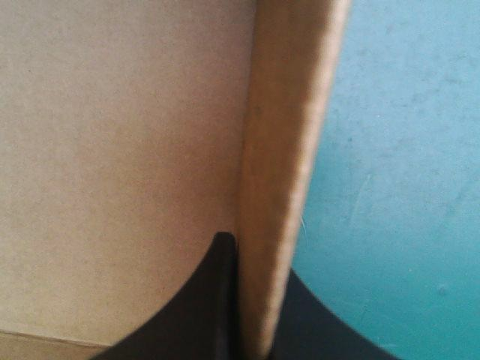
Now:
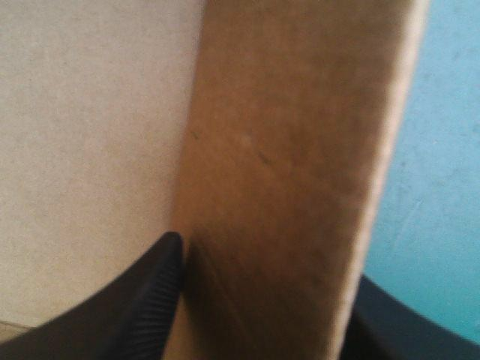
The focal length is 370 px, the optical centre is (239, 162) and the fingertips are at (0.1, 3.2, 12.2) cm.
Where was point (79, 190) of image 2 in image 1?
[59, 197]
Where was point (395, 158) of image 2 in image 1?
[341, 134]
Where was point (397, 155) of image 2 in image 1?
[343, 132]
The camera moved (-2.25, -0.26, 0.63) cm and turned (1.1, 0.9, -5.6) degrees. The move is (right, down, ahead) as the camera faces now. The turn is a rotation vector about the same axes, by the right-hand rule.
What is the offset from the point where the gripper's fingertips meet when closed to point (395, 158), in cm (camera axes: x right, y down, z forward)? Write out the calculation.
In image 1: (341, 134)
Lens distortion: small
With the camera's turn undone = (341, 134) rotated by (-1.1, -0.9, 5.6) degrees = (337, 151)
Parallax in x = 337 - 395 = -58 px
Pixels from centre = 337 - 239 = 98 px
Depth = (focal length * move right - pixels from centre * move ahead) / parallax = (370 * (-2.25) - 98 * 0.63) / (-58) = (-832.5 - 61.74) / (-58) = -894.24 / (-58) = 15.4 cm
Right of the camera = (x - centre x) * depth / focal length = (395 - 239) * 15.4 / 370 = 6.5 cm
Down from the camera = (y - centre y) * depth / focal length = (158 - 162) * 15.4 / 370 = -0.2 cm
From the fingertips = (right, down, depth) - fingertips = (6.5, -0.2, 15.4) - (0.1, 3.2, 12.2) = (6.4, -3.4, 3.2) cm
Between the fingers? no
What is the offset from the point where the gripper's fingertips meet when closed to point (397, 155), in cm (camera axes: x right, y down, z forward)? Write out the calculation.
In image 1: (343, 132)
Lens distortion: small
With the camera's turn undone = (343, 132) rotated by (-1.1, -0.9, 5.6) degrees = (339, 149)
Parallax in x = 339 - 397 = -58 px
Pixels from centre = 339 - 239 = 100 px
Depth = (focal length * move right - pixels from centre * move ahead) / parallax = (370 * (-2.25) - 100 * 0.63) / (-58) = (-832.5 - 63) / (-58) = -895.5 / (-58) = 15.4 cm
Right of the camera = (x - centre x) * depth / focal length = (397 - 239) * 15.4 / 370 = 6.6 cm
Down from the camera = (y - centre y) * depth / focal length = (155 - 162) * 15.4 / 370 = -0.3 cm
From the fingertips = (right, down, depth) - fingertips = (6.6, -0.3, 15.4) - (0.1, 3.2, 12.2) = (6.5, -3.5, 3.2) cm
Between the fingers? no
